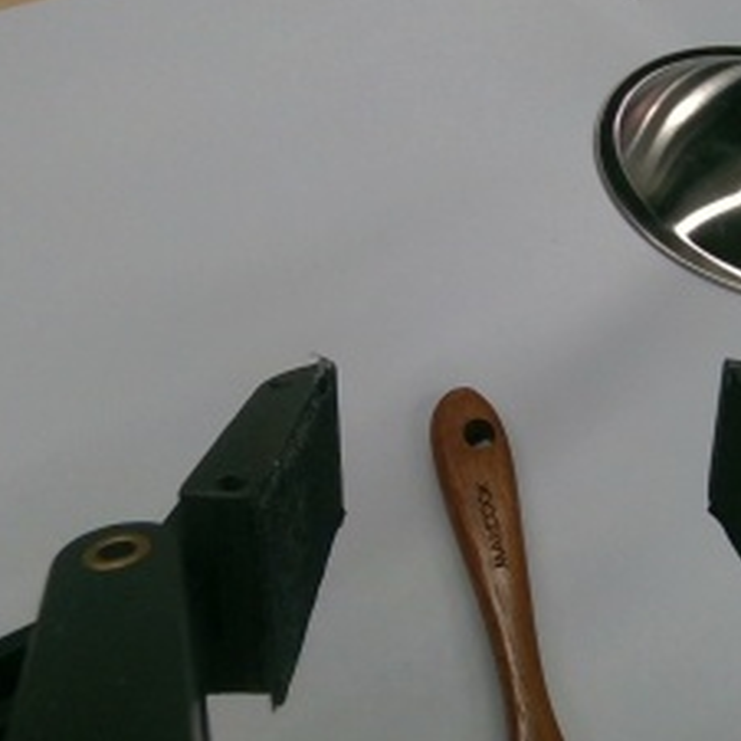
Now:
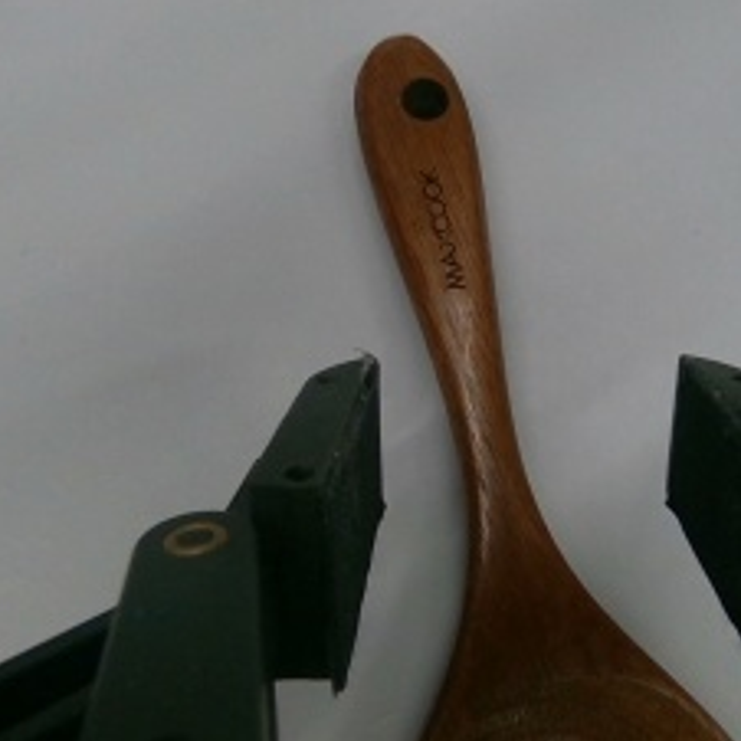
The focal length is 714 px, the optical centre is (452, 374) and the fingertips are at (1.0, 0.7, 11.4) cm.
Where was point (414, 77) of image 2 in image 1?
[472, 417]
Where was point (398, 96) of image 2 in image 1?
[461, 431]
